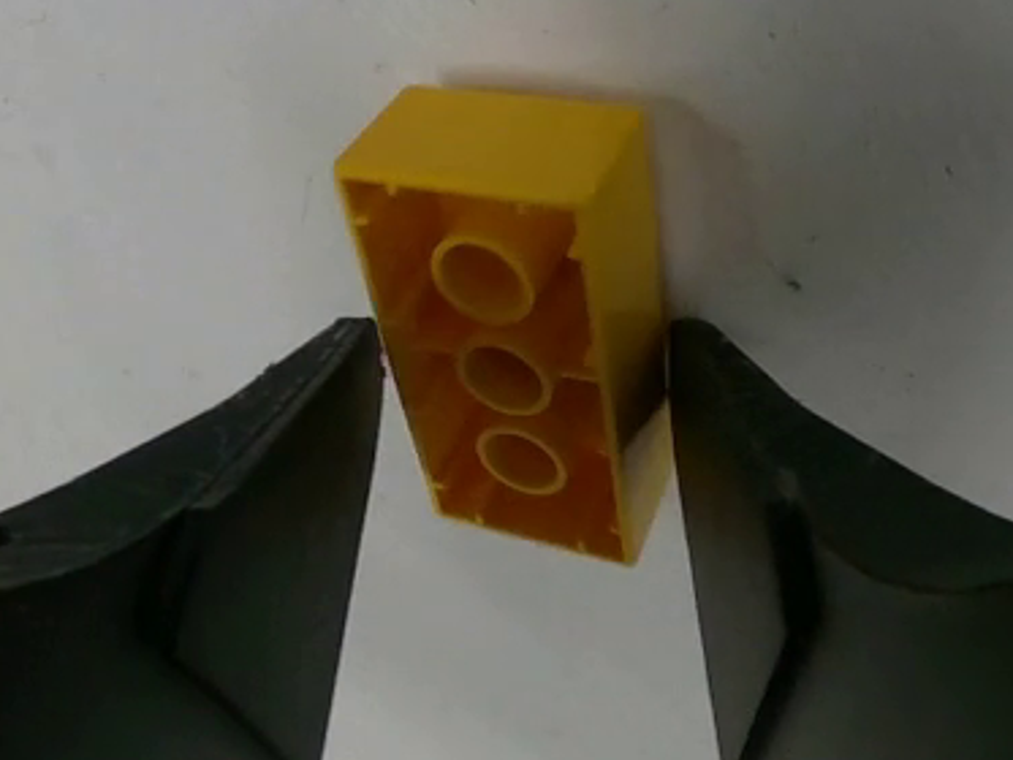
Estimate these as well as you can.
<question>How far off is the yellow lego from whoever took this picture, in inches? Roughly is fine. Use a full sentence.</question>
<answer>In this image, the depth of the yellow lego is roughly 5 inches.</answer>
